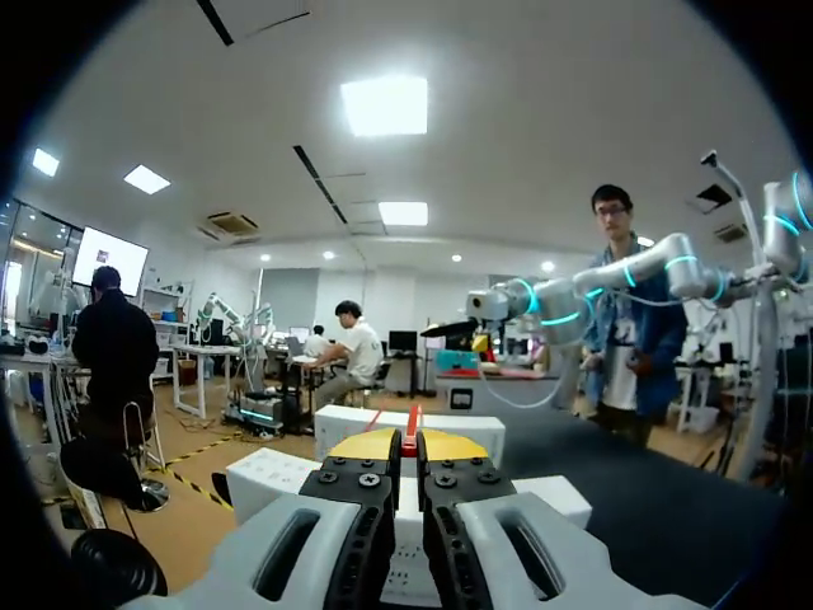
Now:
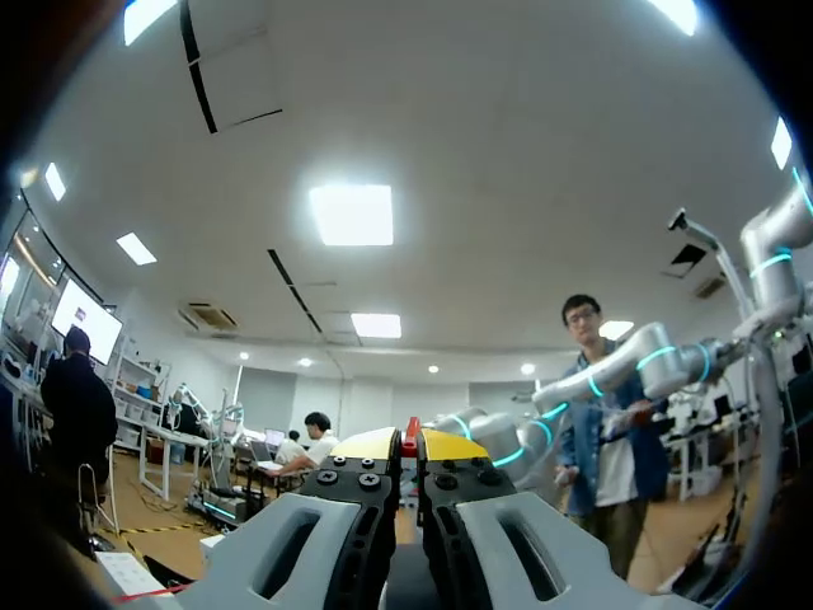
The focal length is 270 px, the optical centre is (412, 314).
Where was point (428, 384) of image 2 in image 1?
[451, 273]
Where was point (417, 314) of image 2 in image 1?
[445, 203]
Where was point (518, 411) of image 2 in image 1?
hidden
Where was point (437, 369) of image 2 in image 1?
[460, 258]
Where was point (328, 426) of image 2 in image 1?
[360, 313]
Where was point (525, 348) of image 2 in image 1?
[548, 246]
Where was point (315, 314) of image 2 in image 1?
[341, 205]
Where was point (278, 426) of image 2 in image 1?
[303, 322]
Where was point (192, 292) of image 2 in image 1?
[211, 206]
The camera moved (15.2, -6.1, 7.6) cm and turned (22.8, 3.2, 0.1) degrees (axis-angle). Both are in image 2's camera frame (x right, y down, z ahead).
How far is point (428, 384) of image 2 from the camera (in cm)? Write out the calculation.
Match in image 1: (451, 273)
Lens distortion: small
Without the rotation = (451, 273) rotated by (-22.8, -3.2, -0.1) degrees = (436, 382)
Disparity in x = 436 − 428 = 8 px, too small to triangulate
Estimated depth ≈ 520.1 cm
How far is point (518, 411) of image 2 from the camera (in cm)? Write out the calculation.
Match in image 1: hidden, so can't triangulate
Estimated depth ≈ 487.5 cm
